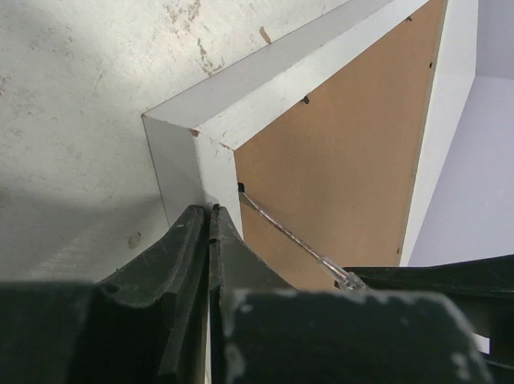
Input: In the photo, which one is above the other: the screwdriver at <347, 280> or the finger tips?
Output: The finger tips
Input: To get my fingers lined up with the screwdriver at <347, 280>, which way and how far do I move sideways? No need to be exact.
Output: Right: 63 millimeters
